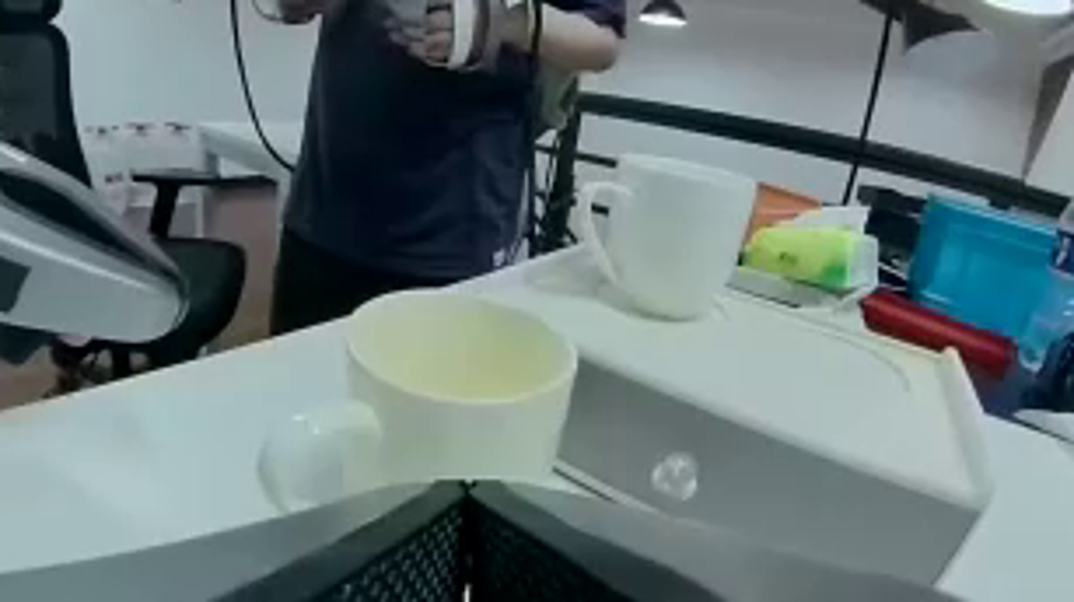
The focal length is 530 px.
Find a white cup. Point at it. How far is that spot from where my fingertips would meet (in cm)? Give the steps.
Where the fingertips would meet: pixel (435, 479), depth ≈ 10.7 cm
White cup: pixel (673, 239), depth ≈ 26.2 cm
Ahead = object depth − fingertip depth = 26.2 − 10.7 = 15.5 cm
Right of the fingertips ≈ 11.2 cm
Down from the fingertips ≈ -4.8 cm
Straight-line distance = √(ahead² + right² + down²) = √(15.5² + 11.2² + (-4.8)²) = 19.7 cm
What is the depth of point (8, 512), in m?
0.164
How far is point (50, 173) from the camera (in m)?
0.199
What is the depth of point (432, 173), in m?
0.686
